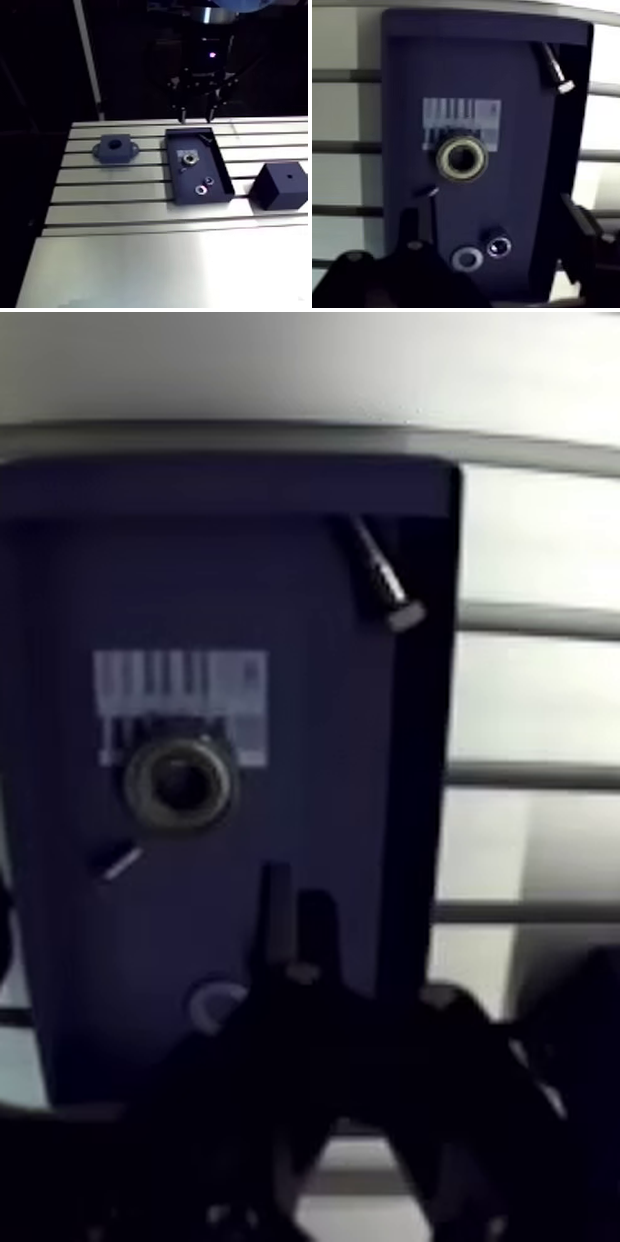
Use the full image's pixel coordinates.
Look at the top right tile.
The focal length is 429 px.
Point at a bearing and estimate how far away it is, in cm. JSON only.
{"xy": [460, 158], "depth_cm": 28.3}
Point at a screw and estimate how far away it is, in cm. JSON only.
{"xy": [558, 69], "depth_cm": 25.1}
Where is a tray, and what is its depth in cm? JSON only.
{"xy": [507, 76], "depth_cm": 26.5}
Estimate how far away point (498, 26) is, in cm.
23.0
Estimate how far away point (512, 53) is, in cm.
25.9
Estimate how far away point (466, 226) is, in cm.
30.9
